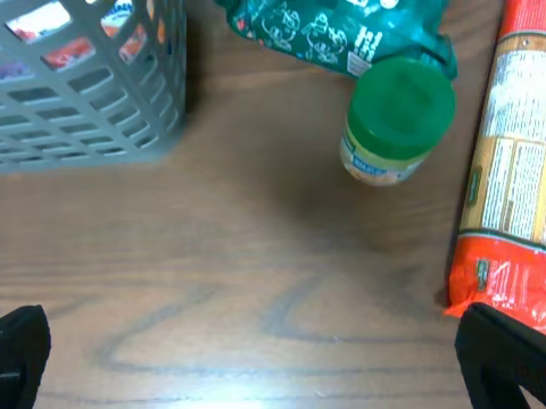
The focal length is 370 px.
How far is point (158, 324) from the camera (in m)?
0.295
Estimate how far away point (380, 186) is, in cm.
30.8
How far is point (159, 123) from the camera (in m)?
0.277
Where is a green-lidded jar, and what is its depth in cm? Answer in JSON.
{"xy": [404, 101], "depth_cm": 23.8}
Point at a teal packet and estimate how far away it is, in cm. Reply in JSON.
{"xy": [341, 34], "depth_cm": 28.5}
